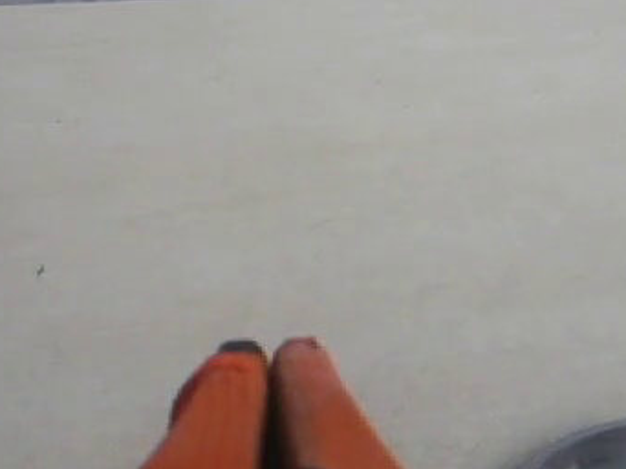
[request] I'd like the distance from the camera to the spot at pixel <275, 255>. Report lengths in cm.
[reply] 47.7
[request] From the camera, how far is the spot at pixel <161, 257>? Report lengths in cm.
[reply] 46.3
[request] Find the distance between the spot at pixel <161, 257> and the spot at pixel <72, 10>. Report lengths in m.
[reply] 0.223
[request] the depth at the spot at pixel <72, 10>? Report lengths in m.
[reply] 0.590
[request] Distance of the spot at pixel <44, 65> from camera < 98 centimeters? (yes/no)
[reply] yes
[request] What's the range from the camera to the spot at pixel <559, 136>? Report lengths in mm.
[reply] 581
